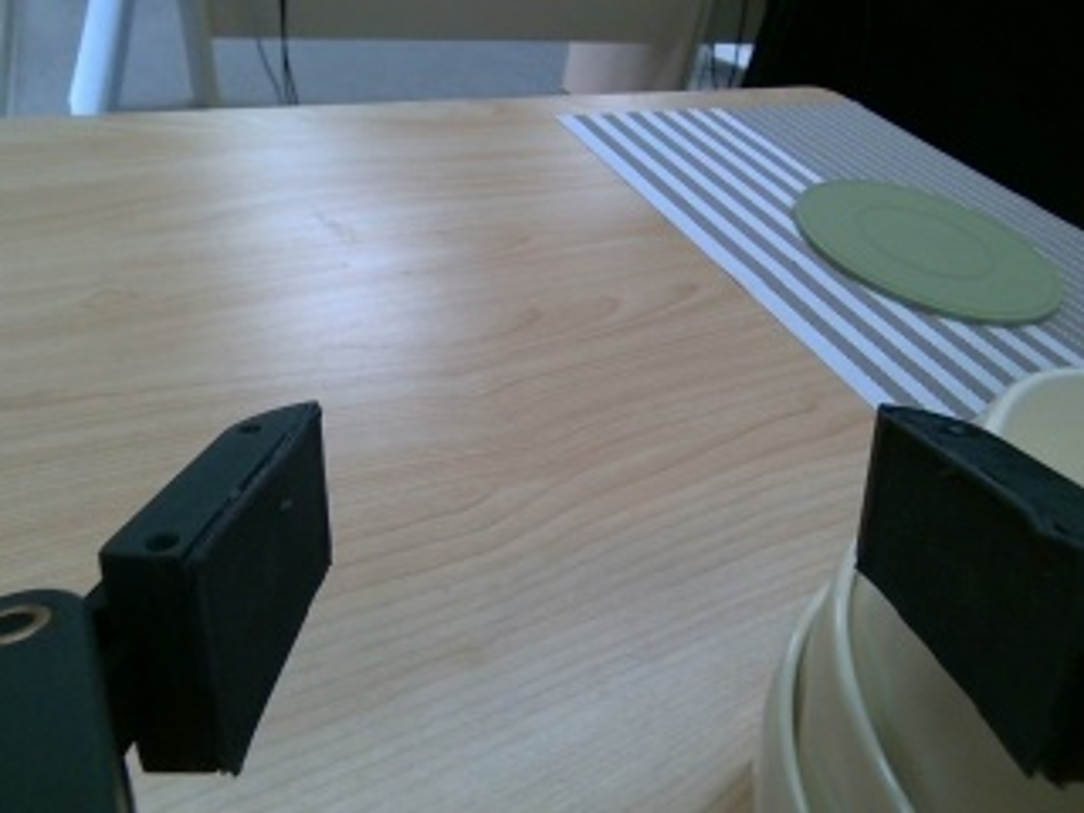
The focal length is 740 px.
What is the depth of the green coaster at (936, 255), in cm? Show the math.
Actual size ≈ 15.9 cm
Edges: (794, 206), (1061, 295)
Size in pixels = √((1061 - 794)² + (295 - 206)²) = 281 px
Distance = focal length × actual size / size in pixels = 740 × 15.9 / 281 = 41.9 cm
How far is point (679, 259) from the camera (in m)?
0.396
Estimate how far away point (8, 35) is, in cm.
204.3
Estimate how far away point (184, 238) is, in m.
0.344
